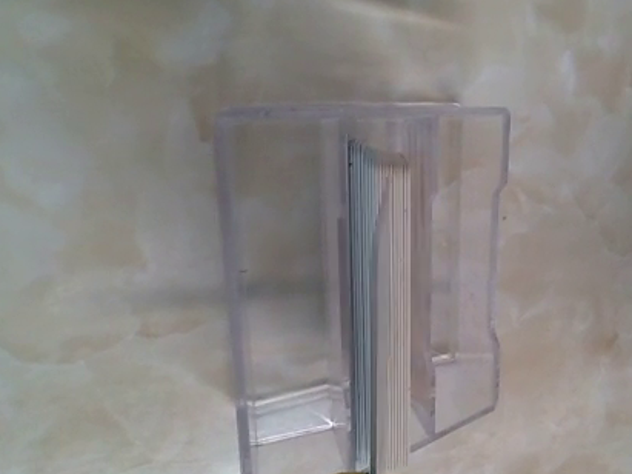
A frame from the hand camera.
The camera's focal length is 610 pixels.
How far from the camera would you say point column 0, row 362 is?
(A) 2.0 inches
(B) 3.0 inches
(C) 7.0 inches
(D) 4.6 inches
C
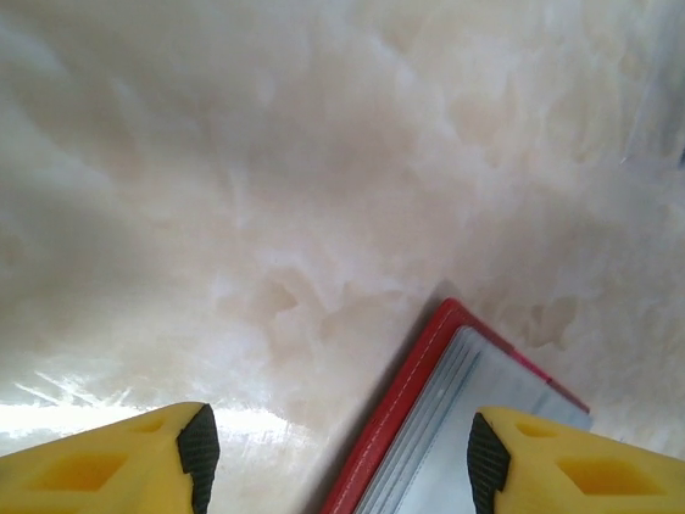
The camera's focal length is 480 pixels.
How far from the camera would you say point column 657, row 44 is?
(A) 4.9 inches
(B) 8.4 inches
B
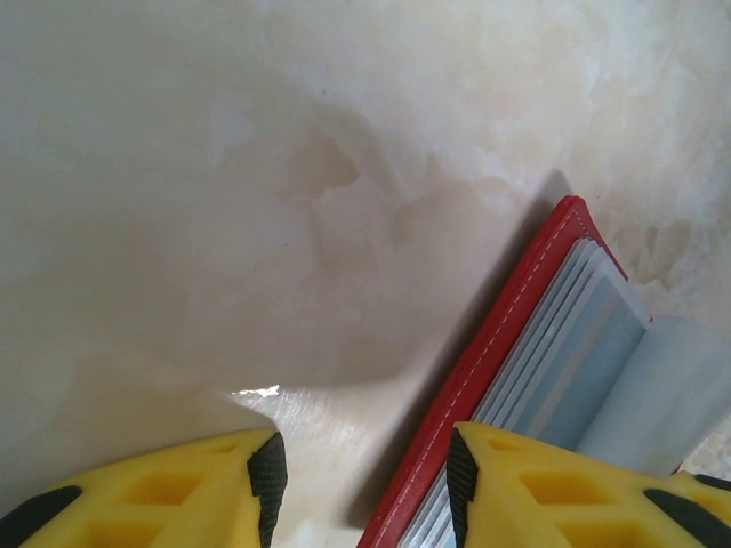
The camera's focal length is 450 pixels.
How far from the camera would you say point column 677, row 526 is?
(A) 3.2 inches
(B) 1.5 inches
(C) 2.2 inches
C
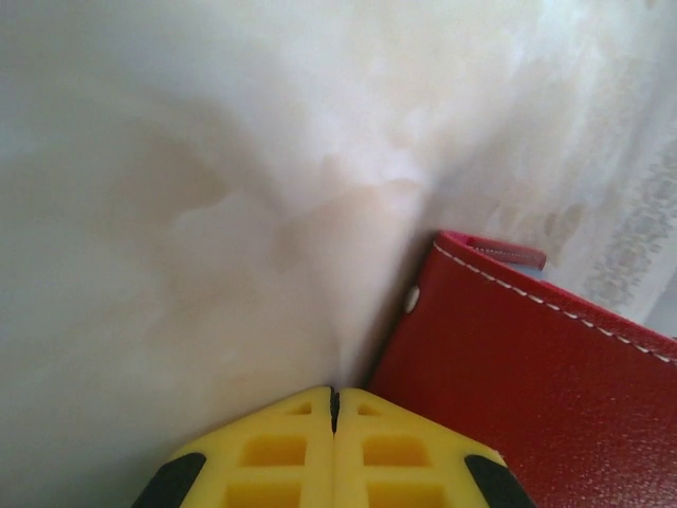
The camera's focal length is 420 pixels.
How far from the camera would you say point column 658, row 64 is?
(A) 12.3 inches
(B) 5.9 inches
B
